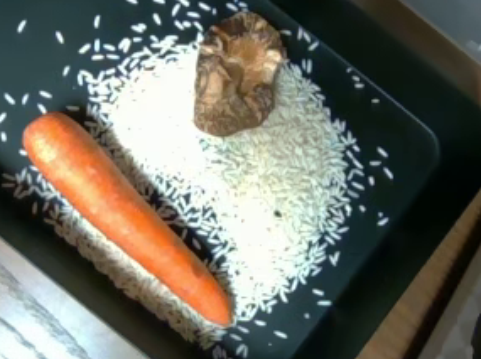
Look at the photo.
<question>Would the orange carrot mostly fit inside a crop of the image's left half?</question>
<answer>yes</answer>
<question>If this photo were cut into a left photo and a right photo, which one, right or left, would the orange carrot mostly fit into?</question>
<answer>left</answer>
